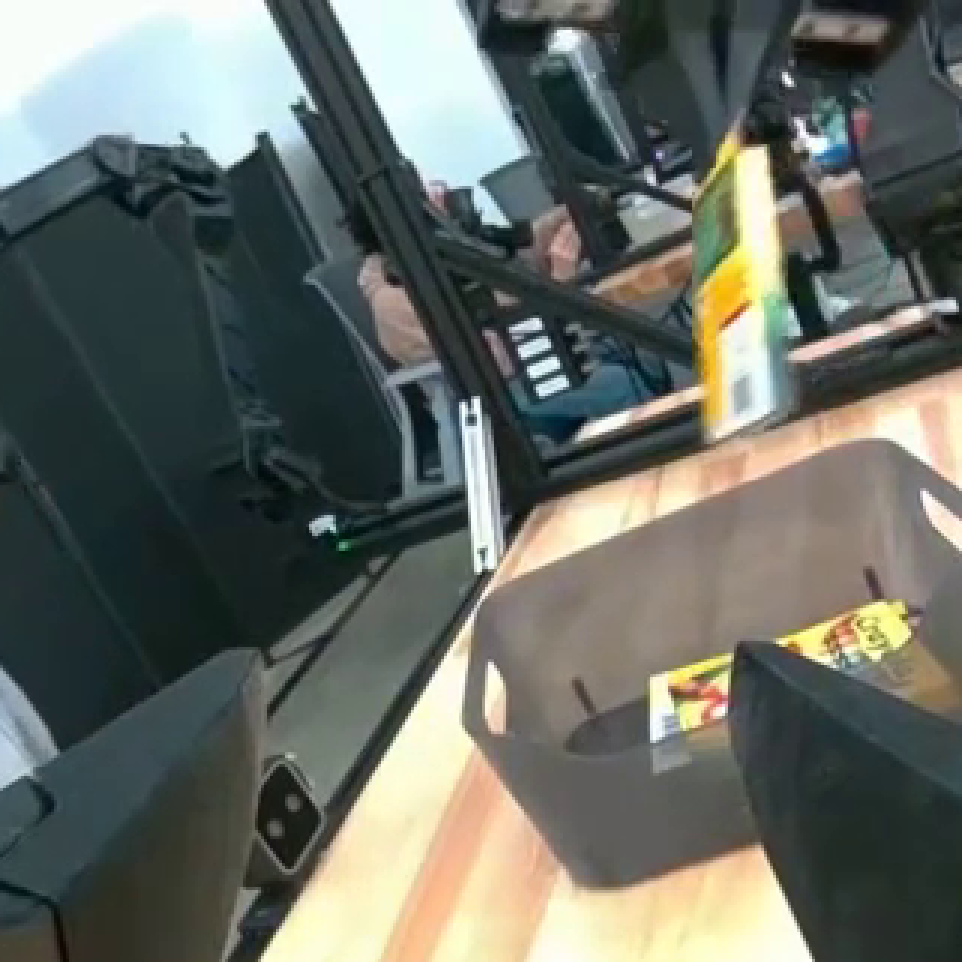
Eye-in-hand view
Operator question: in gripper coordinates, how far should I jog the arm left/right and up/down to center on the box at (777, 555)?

15.0cm to the right / 10.5cm down

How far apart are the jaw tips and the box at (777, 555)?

approx. 36.6cm

